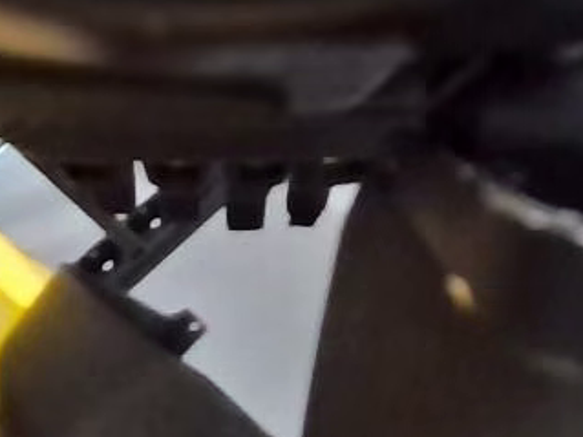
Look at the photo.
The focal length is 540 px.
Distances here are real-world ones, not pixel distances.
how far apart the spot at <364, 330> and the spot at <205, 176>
3.8 cm

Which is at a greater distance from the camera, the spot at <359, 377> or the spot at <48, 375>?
the spot at <48, 375>

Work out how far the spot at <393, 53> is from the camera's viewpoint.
5.1 cm

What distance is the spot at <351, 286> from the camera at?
6.1 cm

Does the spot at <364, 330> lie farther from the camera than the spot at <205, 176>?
no

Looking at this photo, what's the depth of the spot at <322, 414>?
6.4 cm

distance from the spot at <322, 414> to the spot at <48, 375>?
6.3 cm

